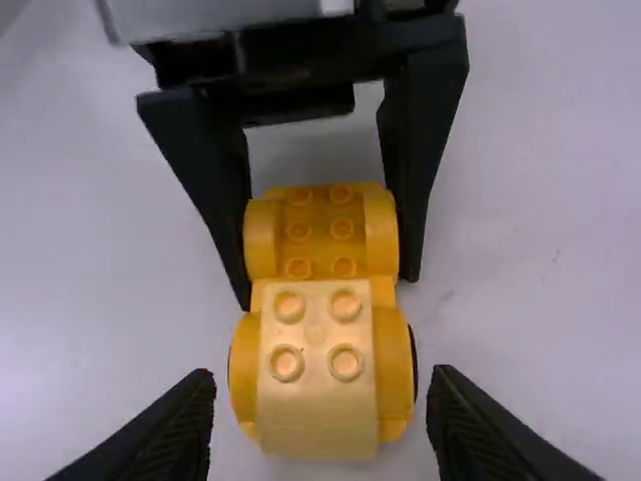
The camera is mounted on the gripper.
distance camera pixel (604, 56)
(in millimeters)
The camera is 216 mm from pixel (604, 56).

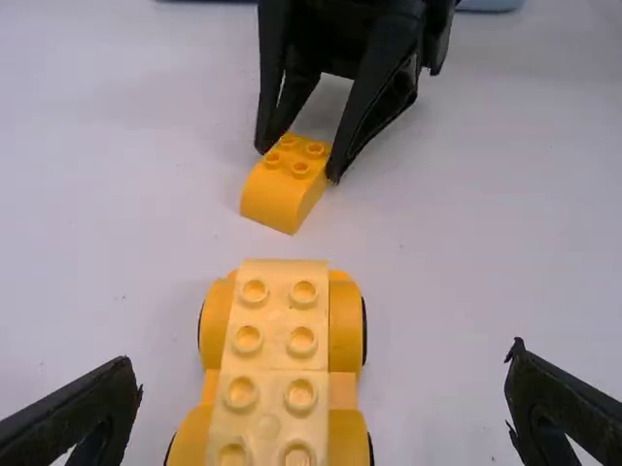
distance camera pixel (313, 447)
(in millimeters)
The camera is 97 mm from pixel (313, 447).

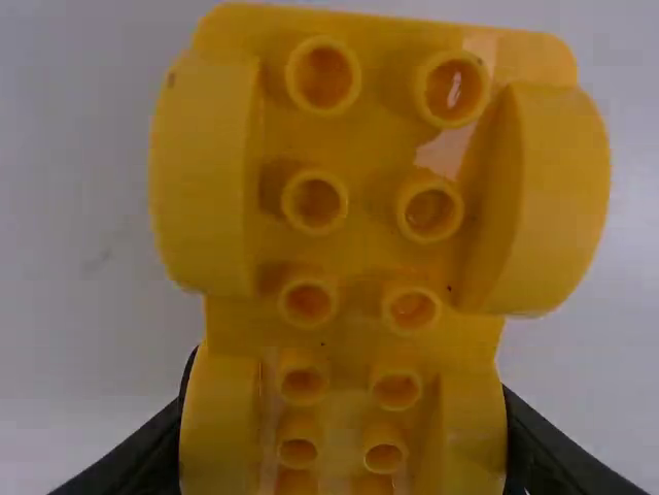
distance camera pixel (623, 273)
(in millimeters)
The camera is 117 mm from pixel (623, 273).

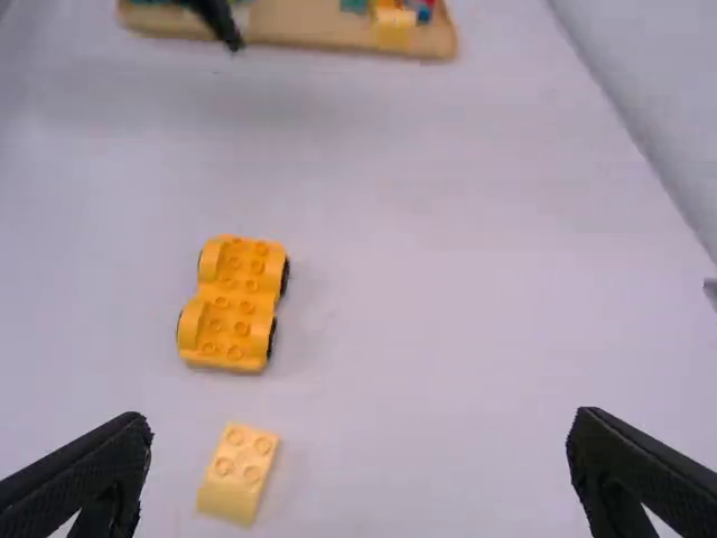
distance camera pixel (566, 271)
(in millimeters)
The camera is 373 mm from pixel (566, 271).

